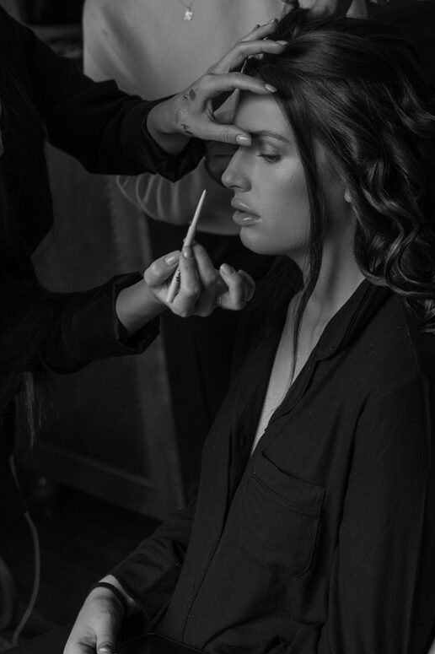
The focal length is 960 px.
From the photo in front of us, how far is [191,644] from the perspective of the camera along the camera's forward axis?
4.08 ft

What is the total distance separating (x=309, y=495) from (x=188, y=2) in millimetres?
802

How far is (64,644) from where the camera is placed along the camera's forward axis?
1.35m

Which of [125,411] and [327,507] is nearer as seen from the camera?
[327,507]

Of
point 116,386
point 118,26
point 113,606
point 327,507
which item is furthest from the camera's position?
point 116,386

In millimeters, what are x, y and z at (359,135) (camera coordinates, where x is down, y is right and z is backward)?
(-220, 163, -1100)

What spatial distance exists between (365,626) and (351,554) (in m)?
0.07

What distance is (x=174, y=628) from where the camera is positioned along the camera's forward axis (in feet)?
4.20

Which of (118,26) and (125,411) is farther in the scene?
(125,411)

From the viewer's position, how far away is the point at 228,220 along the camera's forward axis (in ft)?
5.17

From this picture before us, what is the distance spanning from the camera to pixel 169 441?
6.78 feet

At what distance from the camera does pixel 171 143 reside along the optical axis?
1.32 metres

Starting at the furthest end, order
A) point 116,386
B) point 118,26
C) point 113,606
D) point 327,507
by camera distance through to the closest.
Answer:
point 116,386
point 118,26
point 113,606
point 327,507

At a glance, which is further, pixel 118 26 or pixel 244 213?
pixel 118 26

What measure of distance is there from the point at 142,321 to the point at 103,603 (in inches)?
15.1

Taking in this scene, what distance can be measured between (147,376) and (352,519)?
1051mm

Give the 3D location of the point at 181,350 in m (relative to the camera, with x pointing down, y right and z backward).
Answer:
(0.05, -0.07, -1.96)

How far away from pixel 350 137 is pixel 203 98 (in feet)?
0.66

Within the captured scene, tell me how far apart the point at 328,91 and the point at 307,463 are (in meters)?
0.43

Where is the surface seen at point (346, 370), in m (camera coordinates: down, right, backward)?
(0.05, 0.15, -1.14)

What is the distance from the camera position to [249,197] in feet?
3.87

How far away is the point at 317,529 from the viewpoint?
3.64 feet

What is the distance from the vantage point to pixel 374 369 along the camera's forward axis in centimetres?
109
